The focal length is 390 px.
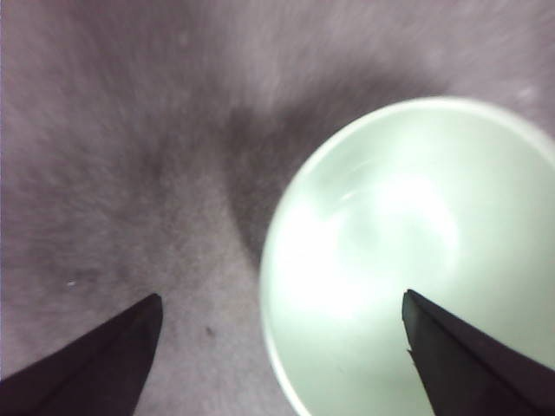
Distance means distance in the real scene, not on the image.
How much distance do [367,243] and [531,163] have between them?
0.239ft

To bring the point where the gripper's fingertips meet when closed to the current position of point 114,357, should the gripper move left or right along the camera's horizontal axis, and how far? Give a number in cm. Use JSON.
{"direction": "left", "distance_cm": 4.1}

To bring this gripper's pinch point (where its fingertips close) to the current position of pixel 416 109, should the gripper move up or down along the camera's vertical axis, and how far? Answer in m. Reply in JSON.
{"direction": "up", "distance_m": 0.064}

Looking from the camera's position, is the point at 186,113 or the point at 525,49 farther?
the point at 525,49

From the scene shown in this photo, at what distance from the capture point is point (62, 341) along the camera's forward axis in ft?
0.559

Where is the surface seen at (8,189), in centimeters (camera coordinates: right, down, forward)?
(-11.6, -0.8, 16.7)

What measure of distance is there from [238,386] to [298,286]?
60 millimetres

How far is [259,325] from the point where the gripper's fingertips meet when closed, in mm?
68

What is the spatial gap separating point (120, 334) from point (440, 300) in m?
0.143

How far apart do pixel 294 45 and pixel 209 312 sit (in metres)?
0.132

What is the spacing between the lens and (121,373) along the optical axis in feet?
0.320

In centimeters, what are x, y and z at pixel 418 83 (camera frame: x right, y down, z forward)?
(6.8, -6.3, 19.9)

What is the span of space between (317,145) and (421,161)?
0.159 ft

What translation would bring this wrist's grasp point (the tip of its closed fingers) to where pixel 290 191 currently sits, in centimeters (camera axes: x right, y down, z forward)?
(0.1, -3.5, 0.8)

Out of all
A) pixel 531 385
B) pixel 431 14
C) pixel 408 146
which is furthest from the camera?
pixel 431 14

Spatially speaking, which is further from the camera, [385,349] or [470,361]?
[385,349]

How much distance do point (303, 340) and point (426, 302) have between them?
2.33 inches

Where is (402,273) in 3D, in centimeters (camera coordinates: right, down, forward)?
(5.5, 3.0, 18.4)

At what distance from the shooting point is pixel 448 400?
94 mm

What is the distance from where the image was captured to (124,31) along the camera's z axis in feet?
0.576

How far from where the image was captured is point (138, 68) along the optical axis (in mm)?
176

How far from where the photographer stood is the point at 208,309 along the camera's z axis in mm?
181

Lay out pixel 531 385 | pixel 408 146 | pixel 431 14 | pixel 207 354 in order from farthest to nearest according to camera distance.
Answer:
pixel 431 14
pixel 207 354
pixel 408 146
pixel 531 385

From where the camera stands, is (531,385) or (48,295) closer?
(531,385)

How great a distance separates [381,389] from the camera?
16.3 cm

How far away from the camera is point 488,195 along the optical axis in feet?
0.569

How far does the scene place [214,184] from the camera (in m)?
0.181
